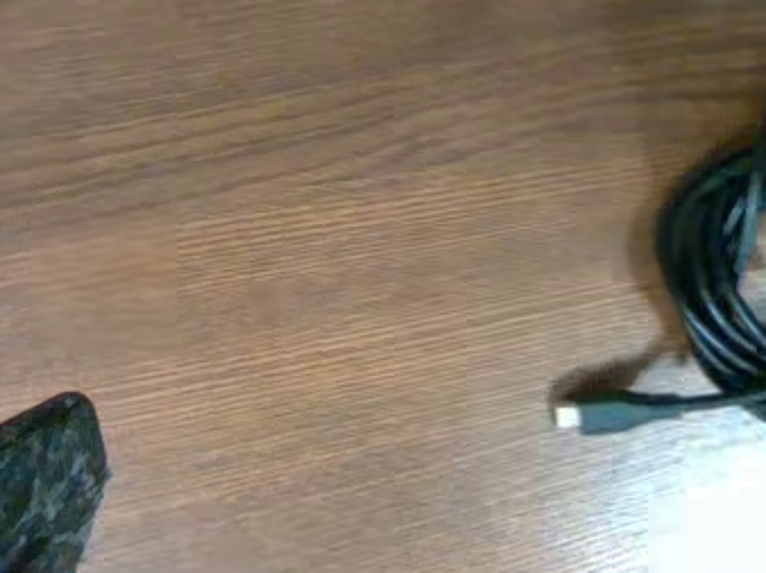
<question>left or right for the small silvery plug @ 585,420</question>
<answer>right</answer>
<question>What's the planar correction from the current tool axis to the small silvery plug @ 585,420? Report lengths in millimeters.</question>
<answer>right: 46 millimeters, down: 134 millimeters</answer>
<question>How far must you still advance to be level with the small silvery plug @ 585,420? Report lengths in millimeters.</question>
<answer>around 143 millimeters</answer>
